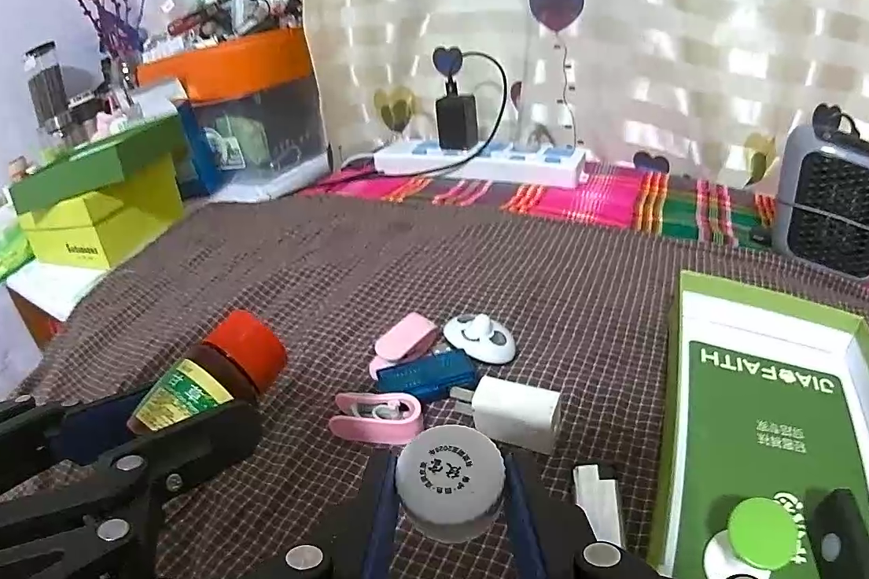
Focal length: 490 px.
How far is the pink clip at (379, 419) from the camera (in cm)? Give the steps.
Real span ≈ 4.6 cm
Endpoints: (330, 419), (421, 419)
Apparent span = 421 − 330 = 91 px
Distance from the camera = focal length × real span / apparent span = 490 × 4.6 / 91 = 24.8 cm
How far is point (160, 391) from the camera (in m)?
0.121
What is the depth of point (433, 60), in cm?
56.9
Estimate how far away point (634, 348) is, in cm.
28.4
